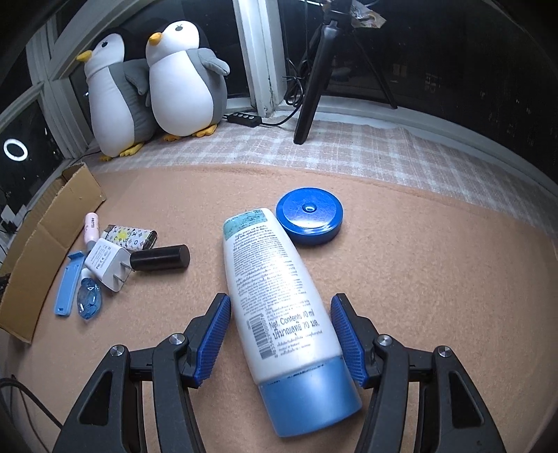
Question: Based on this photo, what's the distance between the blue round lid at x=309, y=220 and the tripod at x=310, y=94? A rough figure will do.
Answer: 163 millimeters

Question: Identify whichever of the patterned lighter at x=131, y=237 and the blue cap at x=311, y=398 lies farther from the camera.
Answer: the patterned lighter

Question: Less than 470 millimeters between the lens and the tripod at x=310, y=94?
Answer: yes

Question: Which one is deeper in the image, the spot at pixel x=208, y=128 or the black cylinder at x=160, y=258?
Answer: the spot at pixel x=208, y=128

